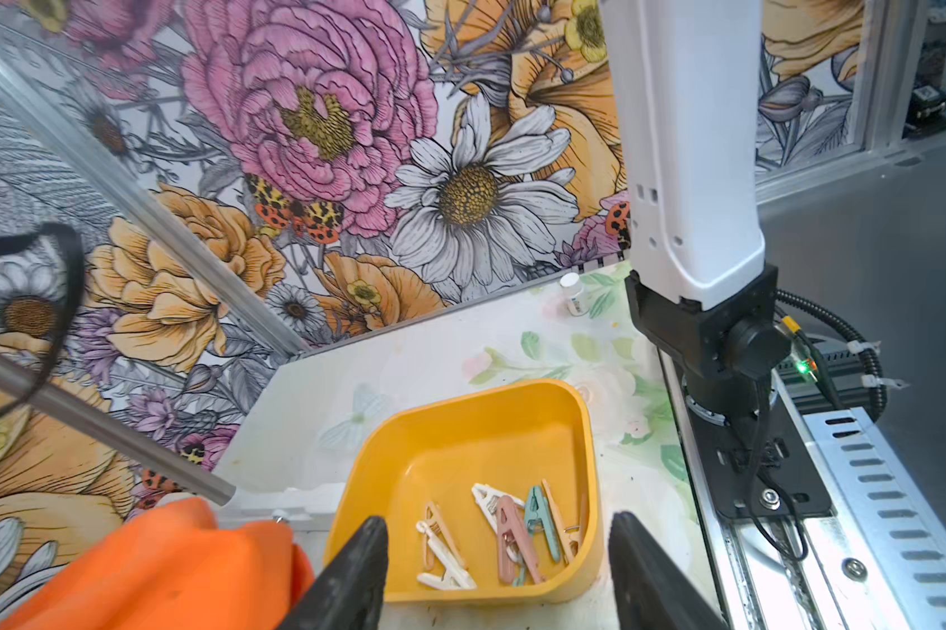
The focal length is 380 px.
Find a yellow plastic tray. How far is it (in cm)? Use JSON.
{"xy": [471, 418], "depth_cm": 39.9}
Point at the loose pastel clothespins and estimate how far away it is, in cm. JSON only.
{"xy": [509, 540], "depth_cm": 32.0}
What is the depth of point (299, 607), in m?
0.067
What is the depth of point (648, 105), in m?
0.161
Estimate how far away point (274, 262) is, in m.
0.699
